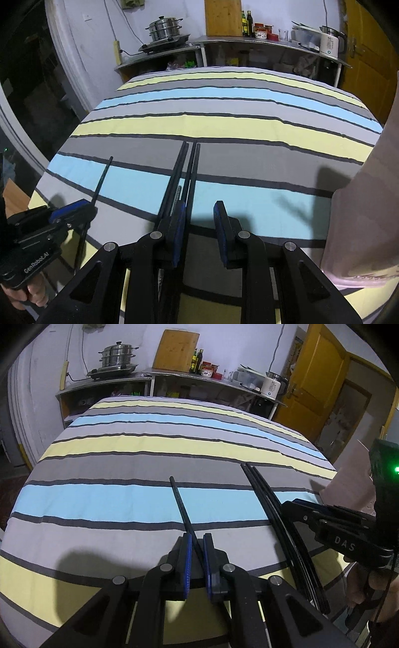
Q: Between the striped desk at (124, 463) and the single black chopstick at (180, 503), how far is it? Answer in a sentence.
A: Going straight from the single black chopstick at (180, 503) to the striped desk at (124, 463) covers 8.6 centimetres.
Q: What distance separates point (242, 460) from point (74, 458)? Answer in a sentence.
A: The straight-line distance between point (242, 460) and point (74, 458) is 24.6 centimetres.
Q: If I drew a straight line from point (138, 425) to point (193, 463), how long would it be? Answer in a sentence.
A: The distance of point (138, 425) from point (193, 463) is about 13.5 centimetres.
